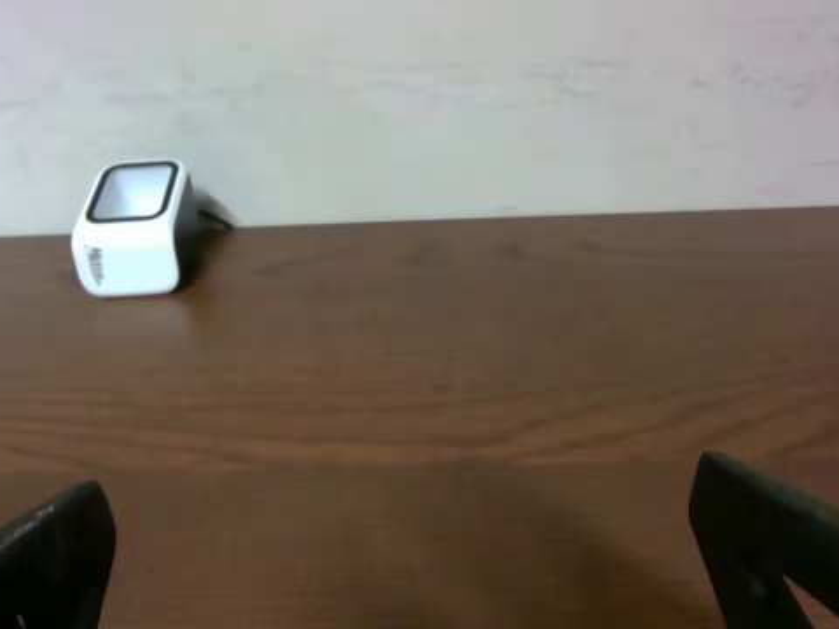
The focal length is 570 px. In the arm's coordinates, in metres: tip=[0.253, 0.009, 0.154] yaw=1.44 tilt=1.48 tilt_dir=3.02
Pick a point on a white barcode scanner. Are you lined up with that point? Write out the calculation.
White barcode scanner: pixel (137, 224)
Spot straight below the gripper: below the image
Error right in the image ≈ -0.215 m
Error up in the image ≈ 0.380 m
Image right, in the arm's axes = (cos(yaw), sin(yaw)) = (cos(1.44), sin(1.44)) = (0.130, 0.991)
Image up, in the arm's axes = (-sin(yaw), cos(yaw)) = (-0.991, 0.130)
Move = error right · image right + error up · image up = -0.215 · (0.130, 0.991) + 0.380 · (-0.991, 0.130) = (-0.405, -0.164) m
Goal = tip + move = (0.253, 0.009) + (-0.405, -0.164) = (-0.152, -0.155) m
Length of the move = √((-0.405)² + (-0.164)²) = 0.437 m
Lined up (within 0.02 m)? 0.437 ≥ 0.02, so no
